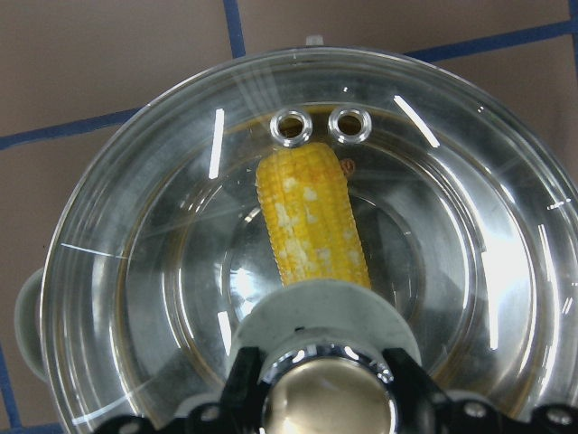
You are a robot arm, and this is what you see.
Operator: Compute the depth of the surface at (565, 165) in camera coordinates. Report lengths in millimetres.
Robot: Estimated at 302 millimetres.
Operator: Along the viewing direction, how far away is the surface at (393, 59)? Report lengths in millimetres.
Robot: It's roughly 183 millimetres from the lens.
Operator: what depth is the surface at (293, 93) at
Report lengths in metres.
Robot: About 0.196 metres from the camera.
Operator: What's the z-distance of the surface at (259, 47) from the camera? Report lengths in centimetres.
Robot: 30.8 centimetres, roughly.
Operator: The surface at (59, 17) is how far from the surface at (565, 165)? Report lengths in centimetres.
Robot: About 39.0 centimetres, straight-line.
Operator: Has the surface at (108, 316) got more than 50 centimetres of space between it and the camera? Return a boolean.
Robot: false
